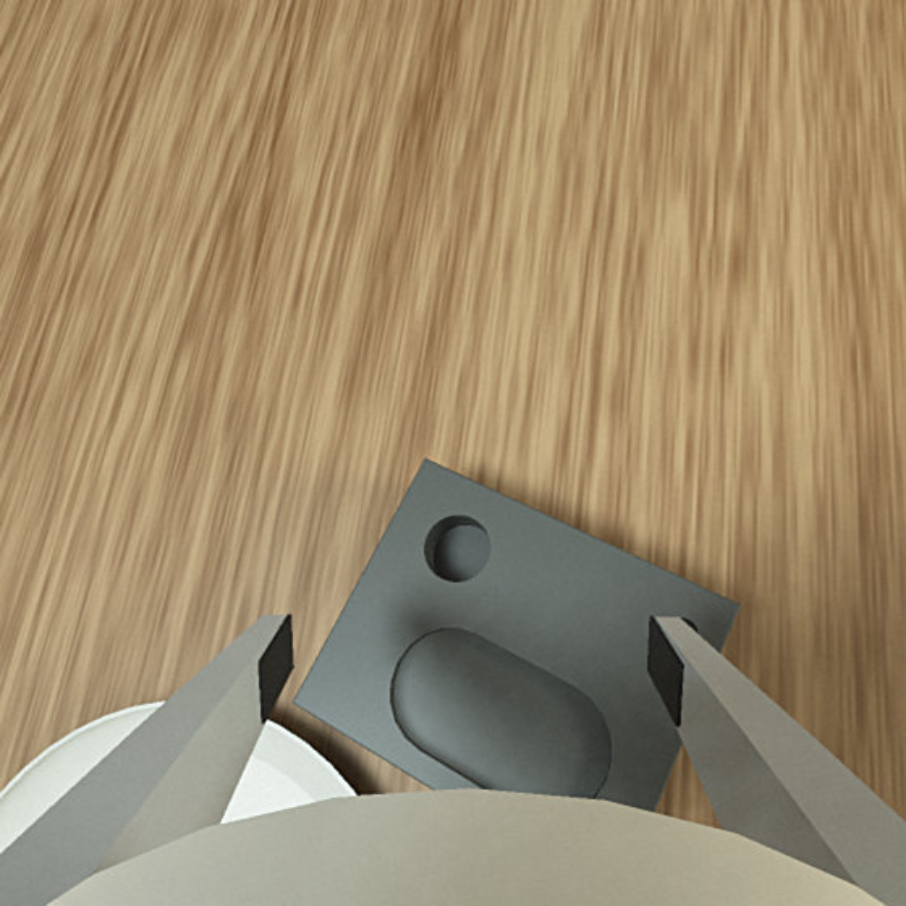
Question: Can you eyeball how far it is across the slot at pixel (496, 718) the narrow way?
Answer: 3.0 cm

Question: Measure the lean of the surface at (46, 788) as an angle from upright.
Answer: 62°

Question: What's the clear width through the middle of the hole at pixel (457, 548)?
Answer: 1.8 cm

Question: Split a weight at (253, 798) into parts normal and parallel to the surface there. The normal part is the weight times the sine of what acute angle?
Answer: 90°

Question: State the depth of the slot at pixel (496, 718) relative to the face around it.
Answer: 0.4 cm

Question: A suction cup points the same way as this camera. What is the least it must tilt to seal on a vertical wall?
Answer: 69°

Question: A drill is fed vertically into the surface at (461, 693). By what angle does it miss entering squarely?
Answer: 0°

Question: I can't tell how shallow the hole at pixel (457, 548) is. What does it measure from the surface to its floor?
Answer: 1.3 cm

